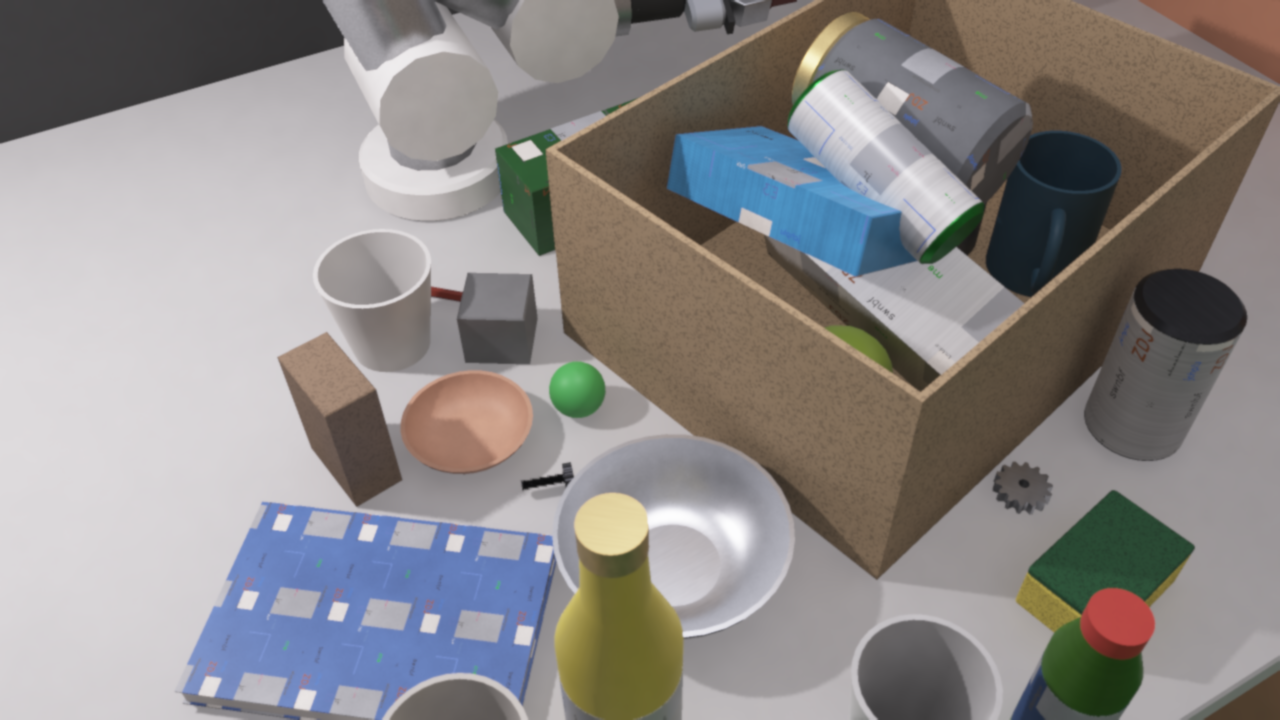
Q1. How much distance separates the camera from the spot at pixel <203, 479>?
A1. Somewhere near 759mm.

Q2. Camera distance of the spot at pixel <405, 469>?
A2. It's roughly 761mm from the lens.

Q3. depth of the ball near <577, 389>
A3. The camera is 761mm from the ball near <577, 389>.

